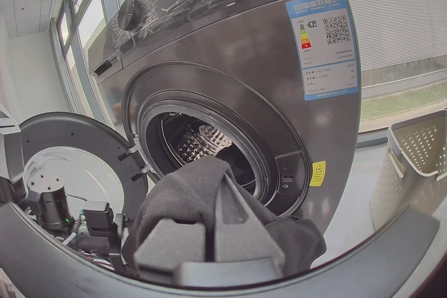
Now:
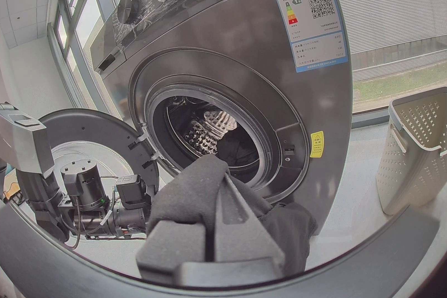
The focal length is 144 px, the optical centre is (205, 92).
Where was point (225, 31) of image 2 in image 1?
[231, 49]
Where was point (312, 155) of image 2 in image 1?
[311, 183]
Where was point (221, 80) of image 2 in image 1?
[222, 100]
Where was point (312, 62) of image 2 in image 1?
[322, 91]
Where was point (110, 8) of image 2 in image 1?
[114, 11]
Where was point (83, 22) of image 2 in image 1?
[85, 22]
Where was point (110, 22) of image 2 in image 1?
[110, 26]
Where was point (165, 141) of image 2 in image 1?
[157, 154]
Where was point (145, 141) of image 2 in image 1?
[136, 152]
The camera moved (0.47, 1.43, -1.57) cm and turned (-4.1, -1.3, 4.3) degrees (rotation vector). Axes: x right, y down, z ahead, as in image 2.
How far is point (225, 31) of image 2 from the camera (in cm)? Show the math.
Same point in image 1: (231, 49)
Lens distortion: small
With the camera's turn undone = (231, 49) rotated by (4.1, 1.3, -4.3) degrees = (231, 35)
Shift in x = 231 - 225 = 6 px, too small to triangulate
Depth by eye: about 17.9 cm
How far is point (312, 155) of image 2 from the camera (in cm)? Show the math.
Same point in image 1: (311, 183)
Lens distortion: too large to triangulate
Depth by eye: about 19.0 cm
